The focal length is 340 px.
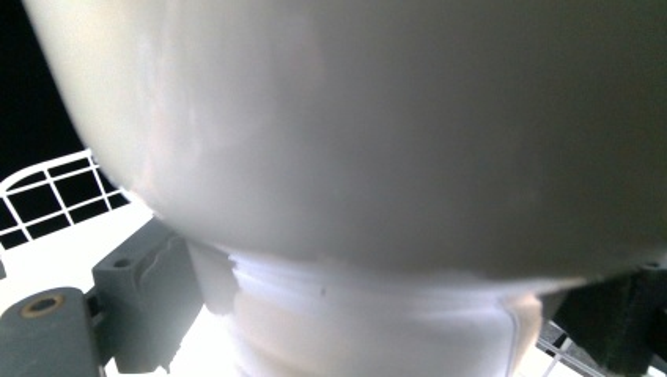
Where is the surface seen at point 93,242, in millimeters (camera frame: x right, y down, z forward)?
(-163, 37, 231)

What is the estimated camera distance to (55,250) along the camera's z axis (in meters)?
0.224

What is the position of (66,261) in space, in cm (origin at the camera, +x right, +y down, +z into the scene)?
(-17.0, 4.7, 21.6)

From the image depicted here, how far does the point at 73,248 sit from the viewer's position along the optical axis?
0.225 m

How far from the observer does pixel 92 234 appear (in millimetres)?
238

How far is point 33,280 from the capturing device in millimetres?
203

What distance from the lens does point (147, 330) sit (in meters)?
0.069

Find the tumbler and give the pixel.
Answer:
(378, 126)

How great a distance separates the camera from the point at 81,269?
0.693 feet

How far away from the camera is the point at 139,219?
0.256 m

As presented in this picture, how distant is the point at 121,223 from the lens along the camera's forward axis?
249mm
